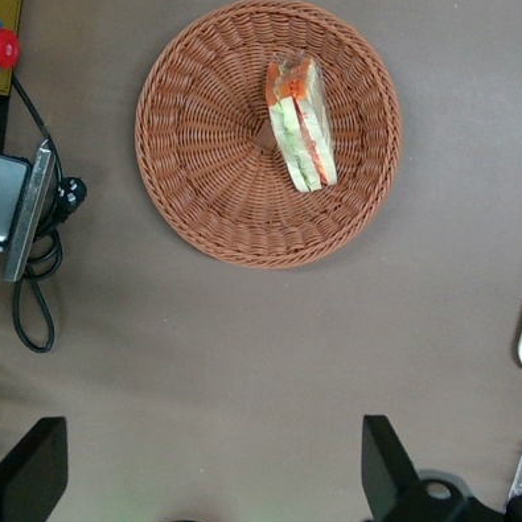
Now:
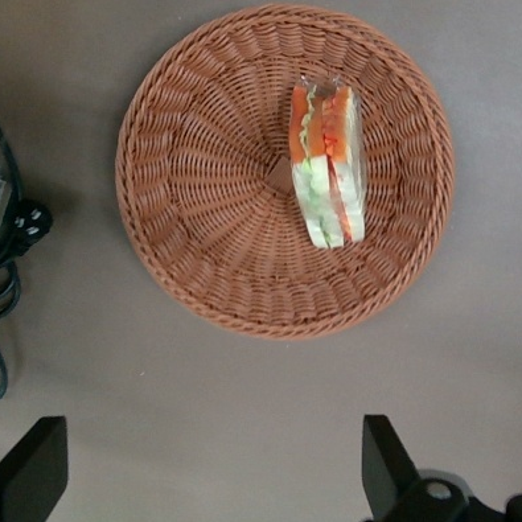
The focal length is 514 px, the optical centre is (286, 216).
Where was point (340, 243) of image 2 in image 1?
[318, 186]
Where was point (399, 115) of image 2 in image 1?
[355, 79]
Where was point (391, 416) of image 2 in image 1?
[381, 342]
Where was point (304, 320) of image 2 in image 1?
[294, 250]
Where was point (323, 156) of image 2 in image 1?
[289, 97]
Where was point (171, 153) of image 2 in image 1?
[177, 128]
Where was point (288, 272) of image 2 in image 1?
[280, 217]
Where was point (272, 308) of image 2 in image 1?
[269, 245]
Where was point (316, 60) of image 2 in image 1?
[285, 43]
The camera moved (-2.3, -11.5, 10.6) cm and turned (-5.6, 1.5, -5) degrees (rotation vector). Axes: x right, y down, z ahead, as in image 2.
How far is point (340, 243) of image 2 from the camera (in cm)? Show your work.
In image 1: (318, 186)
Lens distortion: small
Without the rotation = (318, 186) rotated by (5.6, -1.5, 5) degrees = (309, 138)
Parallax in y = 138 − 243 = -105 px
Pixels from centre = 138 − 216 = -78 px
Depth = (focal length × move down − pixels from centre × move ahead) / parallax = (514 × (-11.5) − (-78) × 10.6) / (-105) = (-5911 − (-826.8)) / (-105) = -5084.2 / (-105) = 48.4 cm
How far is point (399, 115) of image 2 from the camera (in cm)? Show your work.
In image 1: (355, 79)
Lens distortion: small
Without the rotation = (355, 79) rotated by (5.6, -1.5, 5) degrees = (357, 30)
Parallax in y = 30 − 115 = -85 px
Pixels from centre = 30 − 216 = -186 px
Depth = (focal length × move down − pixels from centre × move ahead) / parallax = (514 × (-11.5) − (-186) × 10.6) / (-85) = (-5911 − (-1971.6)) / (-85) = -3939.4 / (-85) = 46.3 cm
